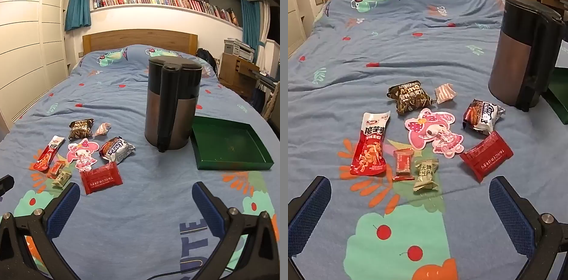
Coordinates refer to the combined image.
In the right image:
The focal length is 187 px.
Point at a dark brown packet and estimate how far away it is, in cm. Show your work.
Position in the image: (409, 98)
Edge pixels: (405, 83), (415, 110)
Apparent size = √((415 - 405)² + (110 - 83)²) = 29 px
Real size ≈ 6.4 cm
Distance from the camera = focal length · real size / apparent size = 187 · 6.4 / 29 = 41.3 cm
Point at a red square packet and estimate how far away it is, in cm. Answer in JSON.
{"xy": [486, 156], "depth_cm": 28.0}
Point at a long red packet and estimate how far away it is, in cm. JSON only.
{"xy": [370, 145], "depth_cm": 33.2}
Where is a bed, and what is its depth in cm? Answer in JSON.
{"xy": [377, 52], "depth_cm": 61.5}
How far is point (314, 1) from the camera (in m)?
1.439
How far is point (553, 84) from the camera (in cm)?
43.2
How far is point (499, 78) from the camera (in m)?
0.390
